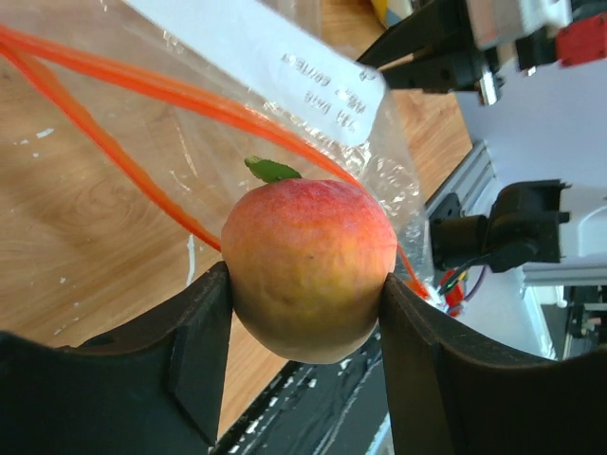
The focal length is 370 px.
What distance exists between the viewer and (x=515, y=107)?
0.638 metres

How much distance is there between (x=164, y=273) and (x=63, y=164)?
8.3 centimetres

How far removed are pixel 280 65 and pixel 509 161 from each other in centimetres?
65.8

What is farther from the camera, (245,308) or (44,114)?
(44,114)

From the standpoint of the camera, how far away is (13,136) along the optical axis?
7.27 inches

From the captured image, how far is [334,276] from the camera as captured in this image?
117 mm

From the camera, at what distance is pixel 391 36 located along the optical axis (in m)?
0.250

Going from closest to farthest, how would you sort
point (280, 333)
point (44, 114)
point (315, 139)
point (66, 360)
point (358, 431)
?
point (66, 360) → point (280, 333) → point (315, 139) → point (44, 114) → point (358, 431)

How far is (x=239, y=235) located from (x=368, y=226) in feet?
0.145

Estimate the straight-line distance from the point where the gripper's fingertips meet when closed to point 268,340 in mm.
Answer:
31

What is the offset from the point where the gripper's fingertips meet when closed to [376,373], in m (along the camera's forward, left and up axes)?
(0.213, -0.066, -0.121)

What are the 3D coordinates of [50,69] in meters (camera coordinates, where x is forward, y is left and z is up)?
(0.200, 0.141, 0.088)

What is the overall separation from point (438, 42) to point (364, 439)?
1.082 feet

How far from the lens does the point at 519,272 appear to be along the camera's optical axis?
0.749 metres

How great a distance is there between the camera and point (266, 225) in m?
0.122

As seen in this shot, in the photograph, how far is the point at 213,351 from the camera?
0.107 meters

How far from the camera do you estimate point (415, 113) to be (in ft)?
1.654

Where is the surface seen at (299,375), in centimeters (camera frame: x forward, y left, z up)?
(29.8, 0.8, -11.7)

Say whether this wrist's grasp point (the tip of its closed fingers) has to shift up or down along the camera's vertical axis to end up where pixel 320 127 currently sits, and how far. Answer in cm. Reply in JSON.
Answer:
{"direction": "up", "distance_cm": 6.7}

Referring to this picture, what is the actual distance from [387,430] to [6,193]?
36.2cm

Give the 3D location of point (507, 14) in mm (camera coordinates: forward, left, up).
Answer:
(164, -89, 97)

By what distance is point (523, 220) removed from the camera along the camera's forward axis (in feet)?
1.223

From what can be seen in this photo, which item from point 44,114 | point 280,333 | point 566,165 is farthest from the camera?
point 566,165

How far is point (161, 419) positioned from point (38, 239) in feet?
0.531

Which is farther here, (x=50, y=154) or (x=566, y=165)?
(x=566, y=165)

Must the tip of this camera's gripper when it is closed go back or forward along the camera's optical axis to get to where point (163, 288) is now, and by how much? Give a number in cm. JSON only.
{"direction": "forward", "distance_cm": 8.0}

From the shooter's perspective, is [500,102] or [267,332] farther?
[500,102]
